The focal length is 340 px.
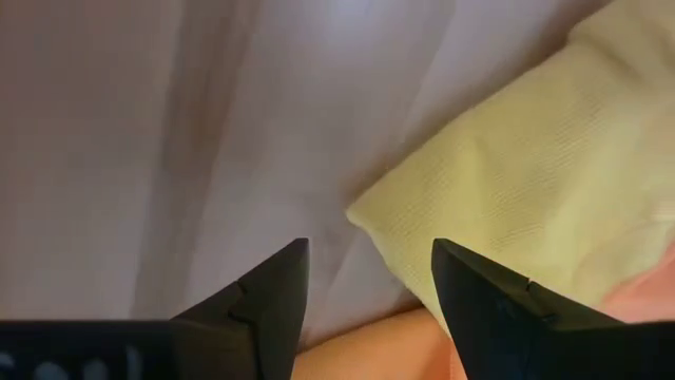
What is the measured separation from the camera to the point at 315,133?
0.437 ft

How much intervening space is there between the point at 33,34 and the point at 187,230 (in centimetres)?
7.6

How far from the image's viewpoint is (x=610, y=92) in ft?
0.461

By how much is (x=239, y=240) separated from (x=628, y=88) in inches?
6.87

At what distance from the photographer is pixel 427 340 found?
19.2 cm

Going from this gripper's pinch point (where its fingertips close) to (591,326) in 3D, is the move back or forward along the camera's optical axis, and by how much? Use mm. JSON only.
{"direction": "back", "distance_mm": 59}

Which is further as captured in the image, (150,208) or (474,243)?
(474,243)

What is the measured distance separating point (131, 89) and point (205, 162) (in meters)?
0.033

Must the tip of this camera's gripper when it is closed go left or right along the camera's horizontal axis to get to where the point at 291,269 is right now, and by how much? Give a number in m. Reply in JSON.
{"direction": "left", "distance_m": 0.022}

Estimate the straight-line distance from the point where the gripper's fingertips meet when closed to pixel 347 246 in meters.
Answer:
0.056

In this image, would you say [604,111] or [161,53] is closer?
[161,53]

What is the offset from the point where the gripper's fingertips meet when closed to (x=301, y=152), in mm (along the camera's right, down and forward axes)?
(-25, -34, 26)

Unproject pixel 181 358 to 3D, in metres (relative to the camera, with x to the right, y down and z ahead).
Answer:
(-0.017, 0.018, 0.036)

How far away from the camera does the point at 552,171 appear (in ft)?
0.484

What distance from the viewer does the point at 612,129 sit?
145 mm

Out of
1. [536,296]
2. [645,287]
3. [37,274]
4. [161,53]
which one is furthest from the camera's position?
[645,287]

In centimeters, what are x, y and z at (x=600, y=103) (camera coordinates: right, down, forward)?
(10.9, -3.7, 14.1)

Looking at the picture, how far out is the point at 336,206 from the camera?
0.152m

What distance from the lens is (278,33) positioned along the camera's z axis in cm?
11.3

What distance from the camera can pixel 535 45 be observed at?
14.4 cm

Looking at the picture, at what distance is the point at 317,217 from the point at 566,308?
0.339 ft

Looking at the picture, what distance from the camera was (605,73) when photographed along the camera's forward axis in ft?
0.459

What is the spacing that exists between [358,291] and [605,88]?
0.144m

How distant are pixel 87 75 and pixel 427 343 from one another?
0.644 feet

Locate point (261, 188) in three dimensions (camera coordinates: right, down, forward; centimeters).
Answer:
(-3.1, -0.2, 13.7)

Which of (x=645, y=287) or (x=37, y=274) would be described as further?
(x=645, y=287)

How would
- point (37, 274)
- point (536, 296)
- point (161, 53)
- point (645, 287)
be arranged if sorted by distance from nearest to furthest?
point (536, 296) → point (161, 53) → point (37, 274) → point (645, 287)
